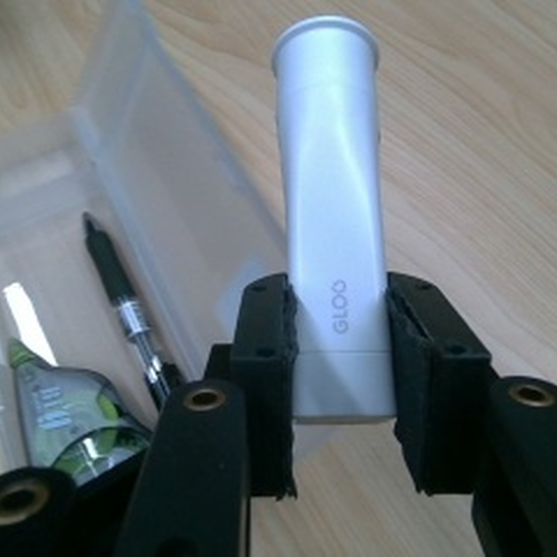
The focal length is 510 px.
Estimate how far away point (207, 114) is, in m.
0.280
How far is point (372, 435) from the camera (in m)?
0.199
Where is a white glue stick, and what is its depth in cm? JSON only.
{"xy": [330, 219], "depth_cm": 10.2}
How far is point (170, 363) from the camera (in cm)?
20.9
